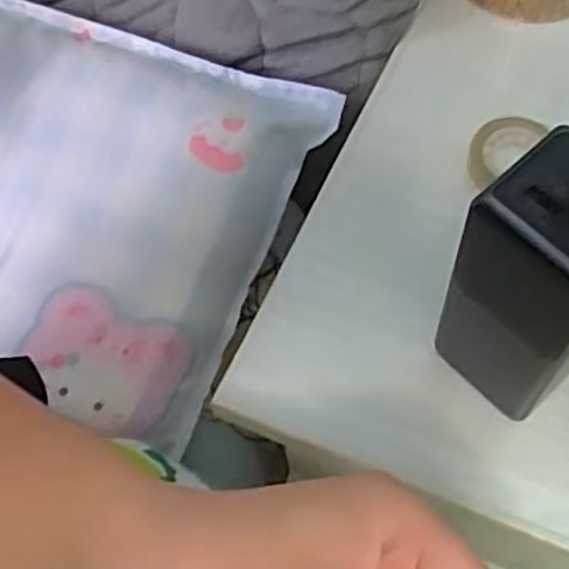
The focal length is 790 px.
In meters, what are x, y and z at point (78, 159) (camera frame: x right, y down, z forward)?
(-0.115, -0.070, 0.451)

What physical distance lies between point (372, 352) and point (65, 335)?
6.78 inches

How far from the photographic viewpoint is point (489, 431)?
1.131 feet

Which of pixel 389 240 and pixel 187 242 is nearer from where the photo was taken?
pixel 389 240

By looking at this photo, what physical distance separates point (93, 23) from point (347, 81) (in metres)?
0.166

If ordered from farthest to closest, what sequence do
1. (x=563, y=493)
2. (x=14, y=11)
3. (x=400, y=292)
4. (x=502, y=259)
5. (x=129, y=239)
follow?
1. (x=14, y=11)
2. (x=129, y=239)
3. (x=400, y=292)
4. (x=563, y=493)
5. (x=502, y=259)

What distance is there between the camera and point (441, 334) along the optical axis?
34.8cm

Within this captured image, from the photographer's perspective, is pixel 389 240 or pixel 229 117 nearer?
pixel 389 240

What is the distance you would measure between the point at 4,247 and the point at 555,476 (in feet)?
1.023

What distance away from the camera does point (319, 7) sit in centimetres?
44.2

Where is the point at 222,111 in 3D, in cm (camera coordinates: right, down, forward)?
(-3.5, -9.9, 45.2)

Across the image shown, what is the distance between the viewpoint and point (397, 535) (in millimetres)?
233

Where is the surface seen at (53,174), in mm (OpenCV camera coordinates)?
(-128, -61, 451)

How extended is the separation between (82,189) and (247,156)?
0.093m

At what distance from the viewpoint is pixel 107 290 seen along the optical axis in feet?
1.446

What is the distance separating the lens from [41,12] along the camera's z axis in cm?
51.8

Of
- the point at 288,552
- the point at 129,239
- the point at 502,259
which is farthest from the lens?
the point at 129,239

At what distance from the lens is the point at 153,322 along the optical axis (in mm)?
444

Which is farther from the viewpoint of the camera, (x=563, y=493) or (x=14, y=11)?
(x=14, y=11)

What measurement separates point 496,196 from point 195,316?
0.775ft

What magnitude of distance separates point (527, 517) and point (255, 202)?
22.7 centimetres

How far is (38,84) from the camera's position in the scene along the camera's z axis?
475mm

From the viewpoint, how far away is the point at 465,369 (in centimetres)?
34.7
